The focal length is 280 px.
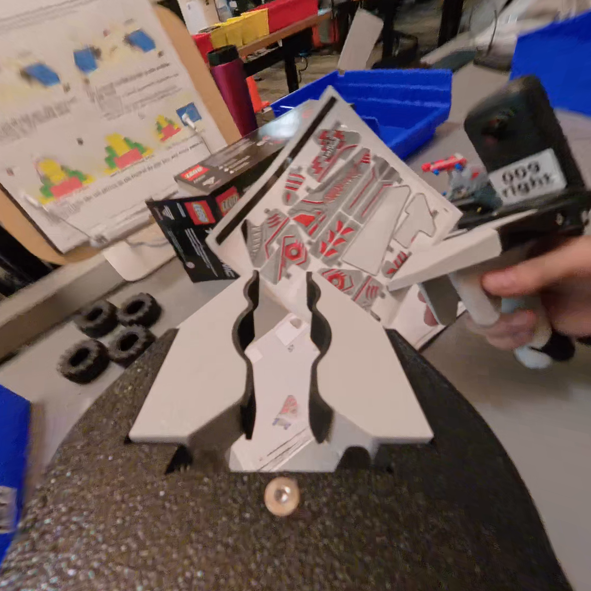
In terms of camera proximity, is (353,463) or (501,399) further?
(501,399)

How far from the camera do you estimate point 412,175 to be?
17.7 centimetres

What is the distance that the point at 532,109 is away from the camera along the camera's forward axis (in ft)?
0.649

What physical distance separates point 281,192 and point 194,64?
41.0 cm

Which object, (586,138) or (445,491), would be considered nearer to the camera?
(445,491)

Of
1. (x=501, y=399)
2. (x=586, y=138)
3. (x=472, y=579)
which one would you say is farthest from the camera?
(x=586, y=138)

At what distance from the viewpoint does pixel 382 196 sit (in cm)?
16.9

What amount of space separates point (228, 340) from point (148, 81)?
0.465 meters

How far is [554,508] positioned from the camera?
0.206 metres

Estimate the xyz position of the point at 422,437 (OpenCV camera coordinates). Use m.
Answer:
(0.029, 0.032, 0.064)

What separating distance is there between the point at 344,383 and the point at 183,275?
0.430 meters

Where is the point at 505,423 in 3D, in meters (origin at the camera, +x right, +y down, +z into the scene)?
(0.179, 0.110, 0.246)

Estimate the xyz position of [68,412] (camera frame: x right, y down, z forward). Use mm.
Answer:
(-272, 141, 319)

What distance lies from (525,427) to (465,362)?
6.7 centimetres

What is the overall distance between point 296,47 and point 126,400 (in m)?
2.471

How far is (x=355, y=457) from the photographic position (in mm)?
58

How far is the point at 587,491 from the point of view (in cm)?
20.9

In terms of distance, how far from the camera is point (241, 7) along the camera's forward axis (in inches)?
75.89

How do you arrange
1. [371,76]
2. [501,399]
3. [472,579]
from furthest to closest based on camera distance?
[371,76] > [501,399] > [472,579]

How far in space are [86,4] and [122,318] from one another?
39.2 cm

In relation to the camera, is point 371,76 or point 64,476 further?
point 371,76

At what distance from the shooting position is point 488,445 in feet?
0.207

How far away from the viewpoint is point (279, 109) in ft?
1.983
